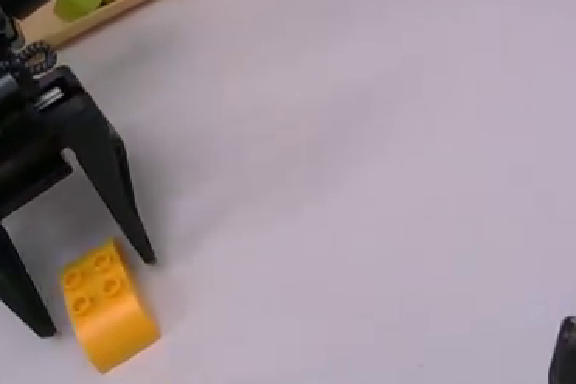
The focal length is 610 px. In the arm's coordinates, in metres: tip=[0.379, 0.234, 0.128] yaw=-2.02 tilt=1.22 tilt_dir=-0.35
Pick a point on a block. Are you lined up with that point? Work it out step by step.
Block: at (114, 322)
Where the gripper would land if lowered vertically: below the picture
Error right in the picture ≈ -0.105 m
Error up in the picture ≈ 0.086 m
Picture right, in the arm's axes = (cos(yaw), sin(yaw)) = (cos(-2.02), sin(-2.02)) = (-0.434, -0.901)
Picture up, in the arm's axes = (-sin(yaw), cos(yaw)) = (0.901, -0.434)
Move = error right * picture right + error up * picture up = -0.105 * (-0.434, -0.901) + 0.086 * (0.901, -0.434) = (0.123, 0.057) m
New position = tip + move = (0.379, 0.234) + (0.123, 0.057) = (0.502, 0.291) m
Length of the move = sqrt(0.123^2 + 0.057^2) = 0.136 m
Lined up (within 0.02 m)? 0.136 >= 0.02, so no
